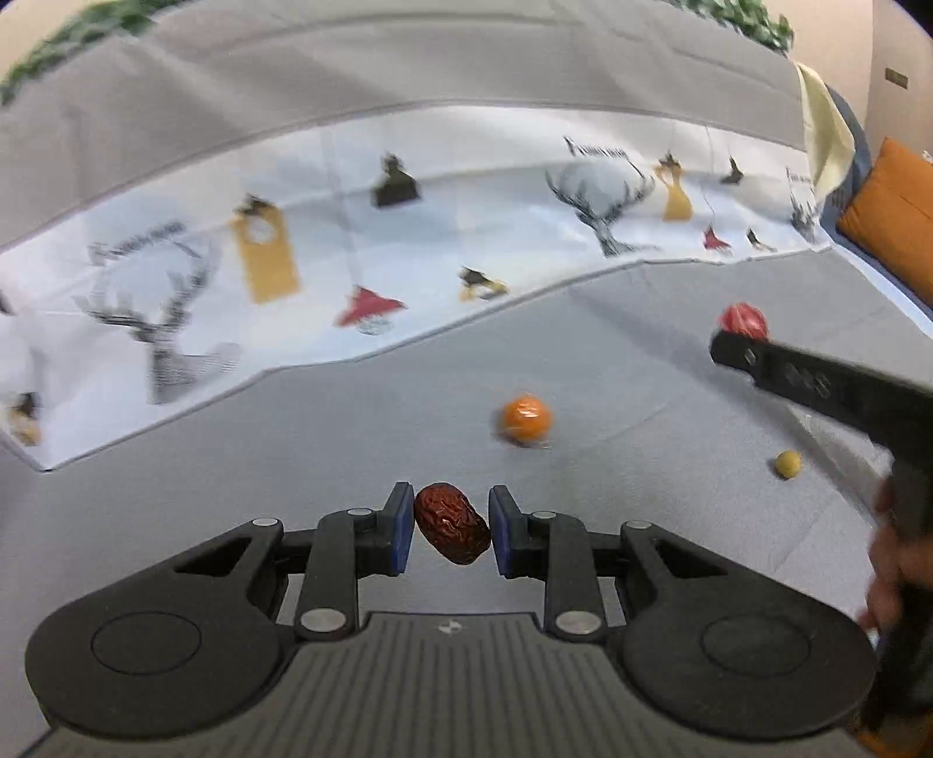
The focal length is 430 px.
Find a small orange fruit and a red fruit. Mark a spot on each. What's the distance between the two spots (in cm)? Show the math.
Small orange fruit: pixel (526, 420), depth: about 34.5 cm
Red fruit: pixel (743, 320), depth: about 20.8 cm
Gap across the image: about 12.6 cm
Depth gap = 34.5 - 20.8 = 13.7 cm
Distance = sqrt(gap across the image^2 + depth gap^2) = sqrt(12.6^2 + 13.7^2) = 18.6 cm
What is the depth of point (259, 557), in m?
0.08
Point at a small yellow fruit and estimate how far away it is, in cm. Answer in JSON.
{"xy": [786, 464], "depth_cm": 30.9}
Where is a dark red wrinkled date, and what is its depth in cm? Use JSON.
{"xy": [451, 522], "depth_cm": 12.7}
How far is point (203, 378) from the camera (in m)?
0.41
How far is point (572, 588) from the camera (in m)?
0.07
